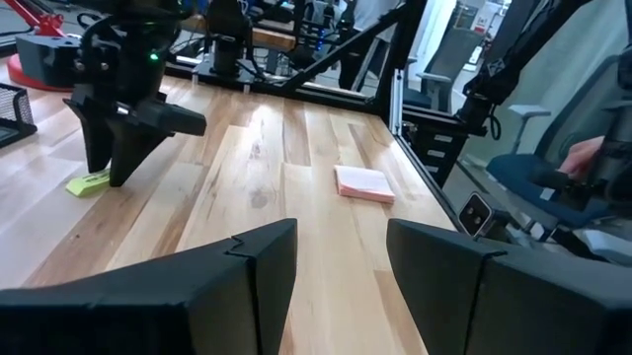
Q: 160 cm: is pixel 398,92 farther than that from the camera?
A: nope
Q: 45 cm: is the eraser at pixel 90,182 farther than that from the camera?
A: nope
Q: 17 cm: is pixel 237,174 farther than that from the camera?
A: yep
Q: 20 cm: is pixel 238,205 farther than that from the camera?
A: yep
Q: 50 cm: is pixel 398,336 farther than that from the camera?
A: nope
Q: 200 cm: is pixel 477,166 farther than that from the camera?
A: yep
